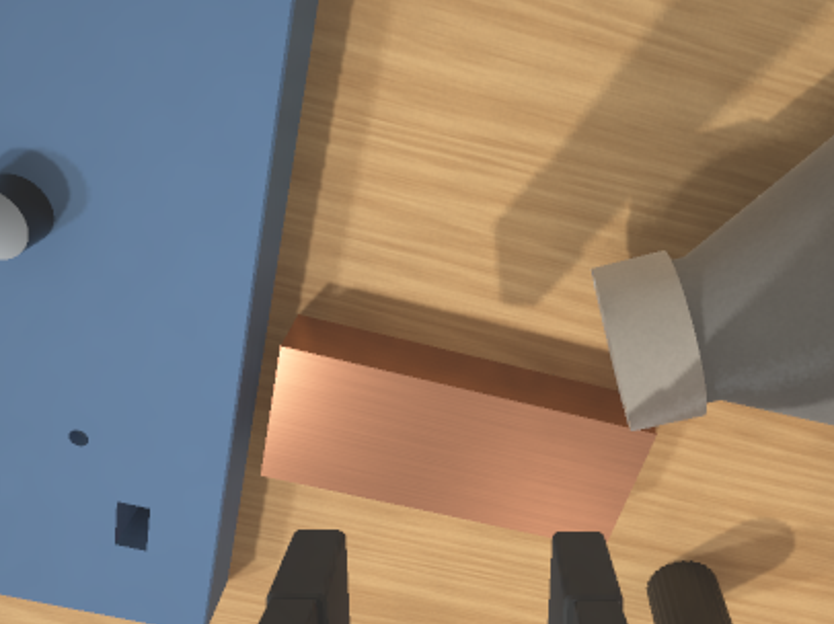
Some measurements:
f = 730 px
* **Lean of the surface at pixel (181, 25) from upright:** 90 deg
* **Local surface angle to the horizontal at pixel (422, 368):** 89 deg
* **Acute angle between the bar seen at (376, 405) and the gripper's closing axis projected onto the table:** 14 deg
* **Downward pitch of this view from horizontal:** 63 deg
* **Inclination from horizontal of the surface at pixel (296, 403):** 0 deg
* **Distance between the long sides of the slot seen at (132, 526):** 0.007 metres
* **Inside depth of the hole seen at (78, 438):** 0.003 metres
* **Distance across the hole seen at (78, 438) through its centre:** 0.004 metres
